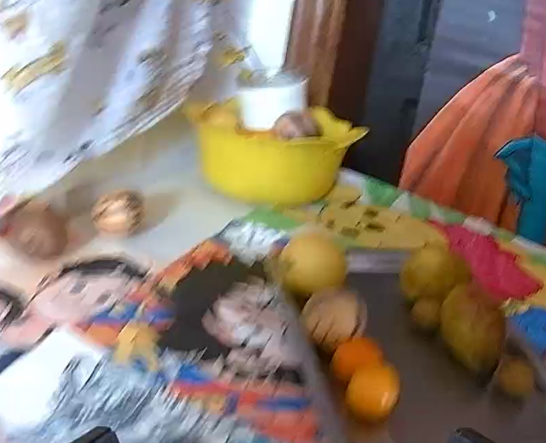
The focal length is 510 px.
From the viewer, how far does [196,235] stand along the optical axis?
519mm

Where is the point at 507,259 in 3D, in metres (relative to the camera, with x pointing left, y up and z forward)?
(-0.292, -0.040, 0.588)

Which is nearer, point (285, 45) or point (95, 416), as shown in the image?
point (95, 416)

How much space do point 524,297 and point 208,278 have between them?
327 mm

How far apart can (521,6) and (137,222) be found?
2.383ft

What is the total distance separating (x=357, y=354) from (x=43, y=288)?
0.256 metres

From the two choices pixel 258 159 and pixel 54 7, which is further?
pixel 258 159

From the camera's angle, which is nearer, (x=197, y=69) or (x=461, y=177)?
(x=197, y=69)

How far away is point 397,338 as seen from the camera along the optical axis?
0.394 meters

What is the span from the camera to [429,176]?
919mm

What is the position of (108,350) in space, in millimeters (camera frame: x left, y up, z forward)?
(110, -84, 321)

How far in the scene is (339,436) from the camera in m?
0.272

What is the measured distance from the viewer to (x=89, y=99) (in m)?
0.472

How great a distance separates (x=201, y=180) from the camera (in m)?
0.659

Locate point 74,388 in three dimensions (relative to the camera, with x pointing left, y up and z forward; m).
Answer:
(0.122, -0.098, 0.282)

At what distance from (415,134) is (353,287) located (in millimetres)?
532

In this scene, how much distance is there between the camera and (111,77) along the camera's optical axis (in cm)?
48.9

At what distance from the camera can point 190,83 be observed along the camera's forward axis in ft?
2.013

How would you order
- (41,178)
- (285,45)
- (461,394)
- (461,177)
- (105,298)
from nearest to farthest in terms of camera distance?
(461,394), (105,298), (41,178), (285,45), (461,177)

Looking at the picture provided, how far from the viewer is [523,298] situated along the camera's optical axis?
48.5cm

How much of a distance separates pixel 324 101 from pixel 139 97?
304 millimetres

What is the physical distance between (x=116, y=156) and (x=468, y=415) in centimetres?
45.6

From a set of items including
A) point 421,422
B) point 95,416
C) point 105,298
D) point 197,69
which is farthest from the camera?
point 197,69
